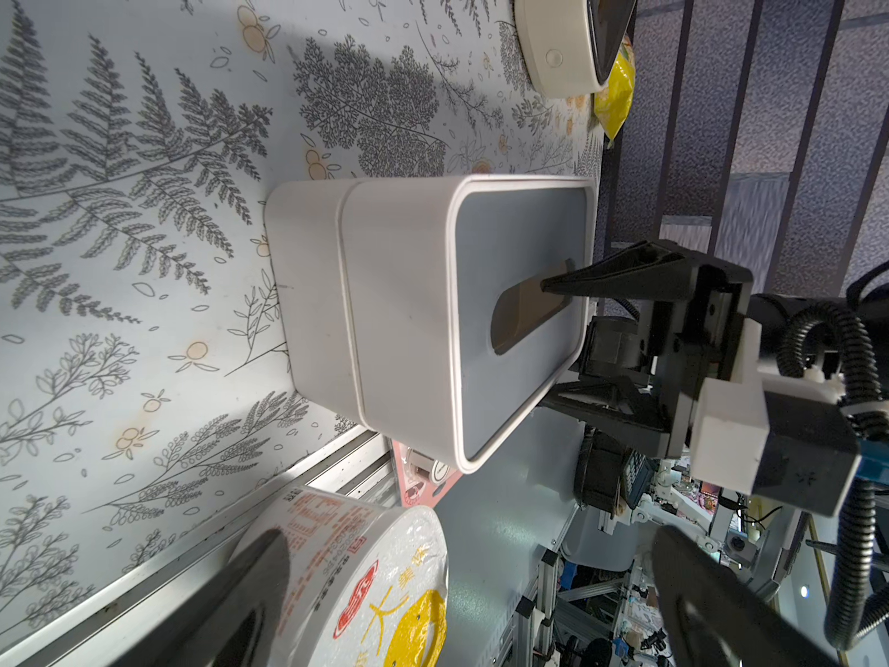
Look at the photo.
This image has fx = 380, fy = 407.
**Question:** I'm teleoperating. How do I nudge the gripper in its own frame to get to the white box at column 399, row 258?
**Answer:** left: 2.6 cm, up: 4.6 cm and forward: 8.0 cm

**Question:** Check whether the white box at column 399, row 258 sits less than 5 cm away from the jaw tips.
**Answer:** no

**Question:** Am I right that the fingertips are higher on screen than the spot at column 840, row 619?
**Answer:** yes

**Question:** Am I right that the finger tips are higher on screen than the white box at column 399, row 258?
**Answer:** no

